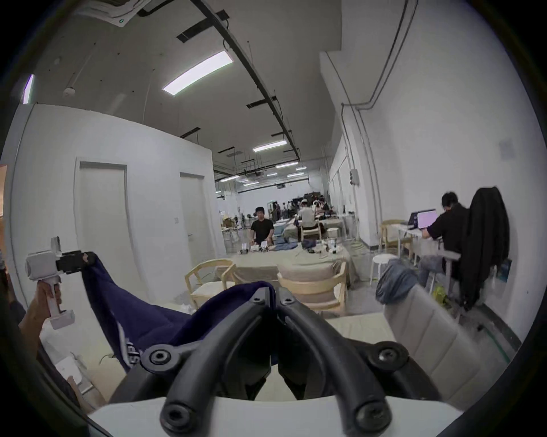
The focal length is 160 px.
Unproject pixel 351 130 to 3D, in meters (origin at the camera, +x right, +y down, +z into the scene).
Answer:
(1.779, -2.013, 3.071)

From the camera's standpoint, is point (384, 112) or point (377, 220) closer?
point (384, 112)

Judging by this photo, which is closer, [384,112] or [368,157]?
[384,112]

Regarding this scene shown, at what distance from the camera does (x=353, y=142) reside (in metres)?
3.25

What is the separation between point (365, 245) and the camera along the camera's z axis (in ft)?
11.82

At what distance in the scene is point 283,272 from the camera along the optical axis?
3.946ft

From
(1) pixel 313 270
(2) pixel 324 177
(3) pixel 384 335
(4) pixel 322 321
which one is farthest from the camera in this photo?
(2) pixel 324 177

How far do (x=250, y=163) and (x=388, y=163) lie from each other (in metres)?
7.19

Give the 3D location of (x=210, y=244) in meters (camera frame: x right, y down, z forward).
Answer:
(-1.527, 0.618, 3.733)

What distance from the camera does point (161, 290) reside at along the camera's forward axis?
2.07m

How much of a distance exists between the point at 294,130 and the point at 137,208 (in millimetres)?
7821

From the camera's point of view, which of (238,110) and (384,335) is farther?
(238,110)

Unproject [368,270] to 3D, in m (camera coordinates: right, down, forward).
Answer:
(1.606, 0.869, 2.360)

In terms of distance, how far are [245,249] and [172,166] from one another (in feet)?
7.24

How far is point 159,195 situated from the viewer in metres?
2.35

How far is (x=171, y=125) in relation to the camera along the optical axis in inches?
193.16

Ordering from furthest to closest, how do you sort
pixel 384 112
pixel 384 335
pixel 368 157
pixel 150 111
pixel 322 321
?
1. pixel 150 111
2. pixel 368 157
3. pixel 384 112
4. pixel 384 335
5. pixel 322 321

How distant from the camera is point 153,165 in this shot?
7.272ft

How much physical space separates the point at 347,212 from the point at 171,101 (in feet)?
23.06

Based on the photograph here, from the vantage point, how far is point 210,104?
14.952 feet

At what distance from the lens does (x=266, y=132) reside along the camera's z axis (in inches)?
303.29

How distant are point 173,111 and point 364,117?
594.7cm

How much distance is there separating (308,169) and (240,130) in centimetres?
382.7
